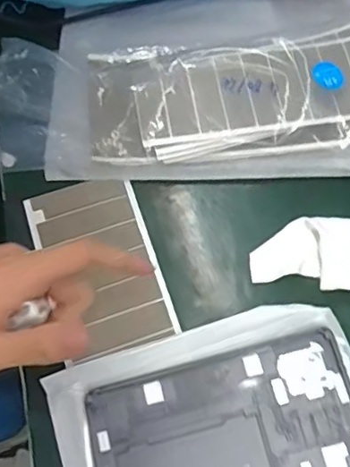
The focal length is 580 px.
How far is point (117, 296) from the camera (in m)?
0.408
